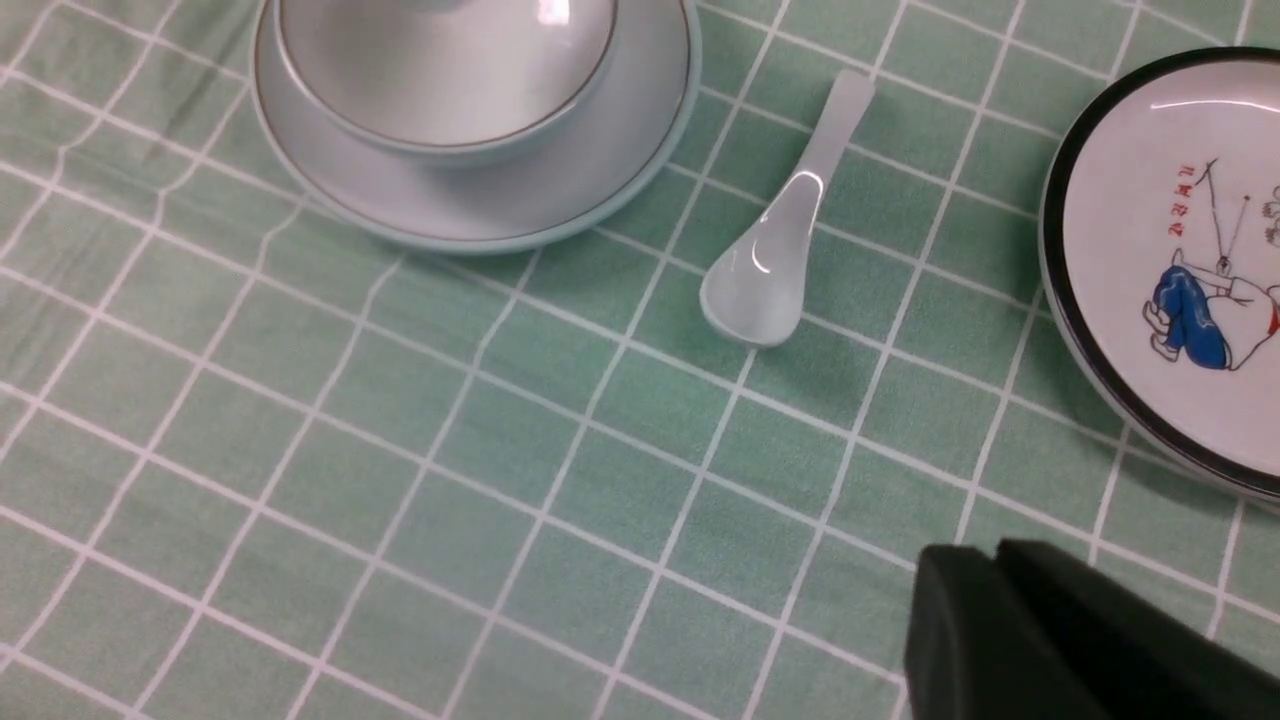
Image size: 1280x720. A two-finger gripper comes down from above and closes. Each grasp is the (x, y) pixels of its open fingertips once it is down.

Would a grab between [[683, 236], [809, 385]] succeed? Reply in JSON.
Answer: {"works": true}

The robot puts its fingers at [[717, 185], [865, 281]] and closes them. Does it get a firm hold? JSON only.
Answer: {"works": true}

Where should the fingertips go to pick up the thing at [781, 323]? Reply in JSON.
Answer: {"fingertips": [[684, 286], [815, 305]]}

